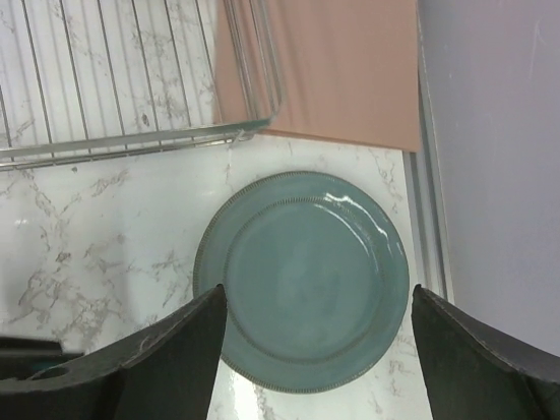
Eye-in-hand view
Say someone nudges the dish rack at pixel (107, 76) straight away from the middle of the picture. Would it slide right or left?
Answer: left
Which side edge, right or left, would the dish rack at pixel (107, 76) leave the frame through if it took the shortest horizontal path out?
Answer: left
